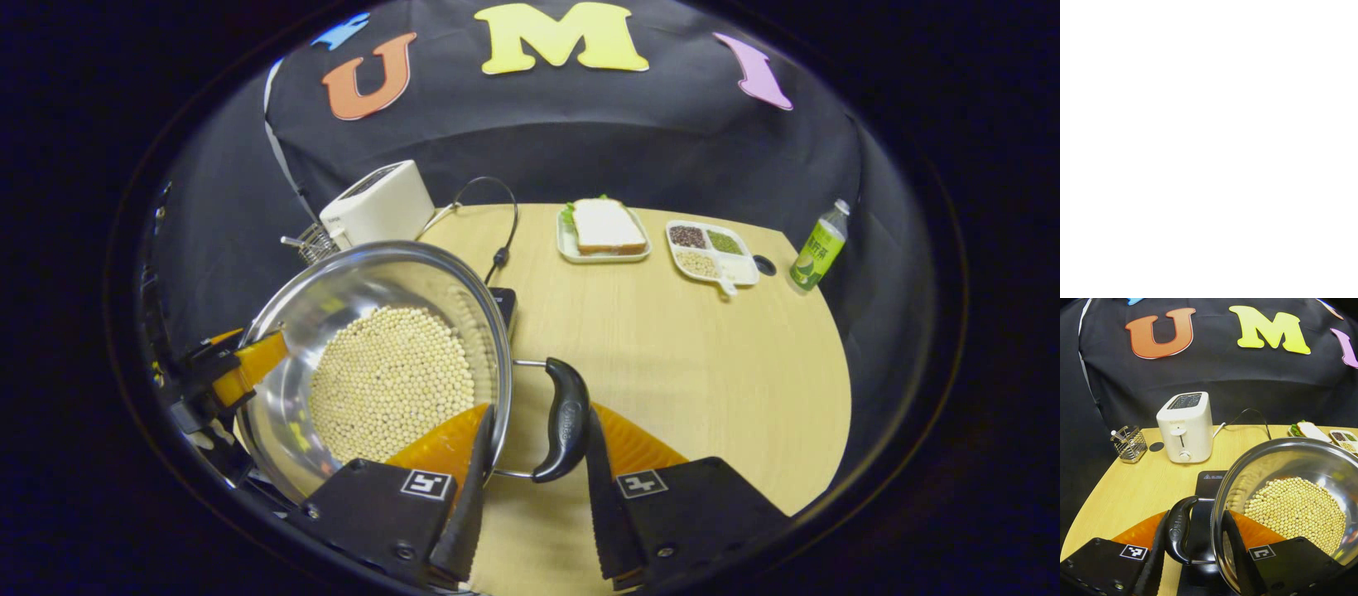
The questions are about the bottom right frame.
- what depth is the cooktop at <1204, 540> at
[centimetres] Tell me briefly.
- Along the camera's viewing axis, the cooktop at <1204, 540> is 17.5 cm out.
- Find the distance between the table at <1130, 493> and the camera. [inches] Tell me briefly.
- The table at <1130, 493> lies at roughly 12.0 in from the camera.
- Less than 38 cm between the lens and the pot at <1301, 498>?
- Yes
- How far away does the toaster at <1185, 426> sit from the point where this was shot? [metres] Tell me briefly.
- The toaster at <1185, 426> is at a depth of 0.321 m.
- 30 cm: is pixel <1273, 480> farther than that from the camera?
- No
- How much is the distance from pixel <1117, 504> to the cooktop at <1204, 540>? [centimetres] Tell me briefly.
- The actual distance between pixel <1117, 504> and the cooktop at <1204, 540> is close to 22.9 cm.
